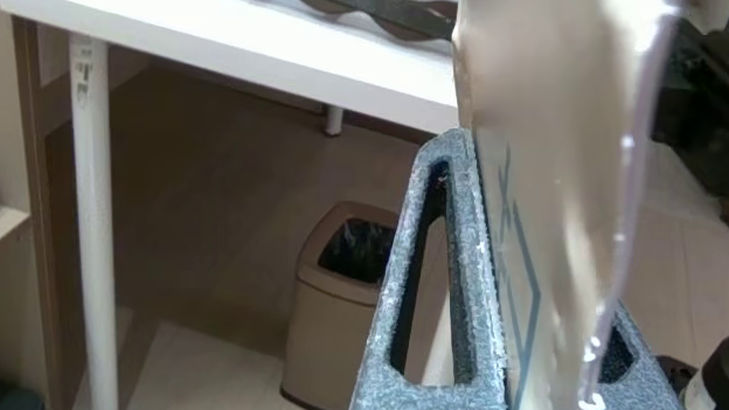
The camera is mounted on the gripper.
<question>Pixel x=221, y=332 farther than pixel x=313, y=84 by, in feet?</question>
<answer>2.1 ft.</answer>
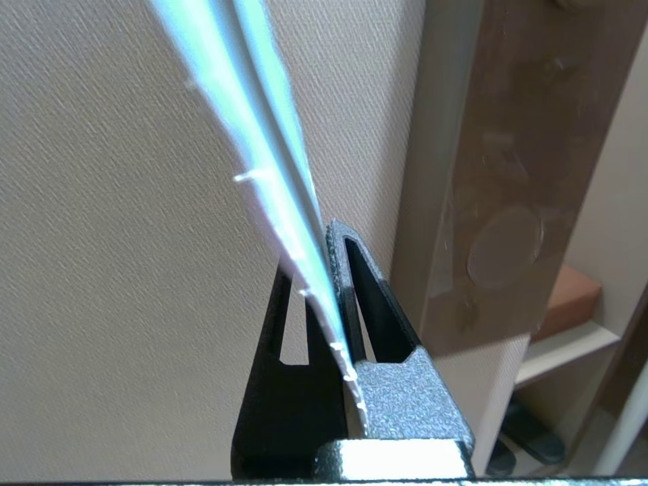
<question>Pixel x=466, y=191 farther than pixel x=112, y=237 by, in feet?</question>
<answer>0.1 ft.</answer>
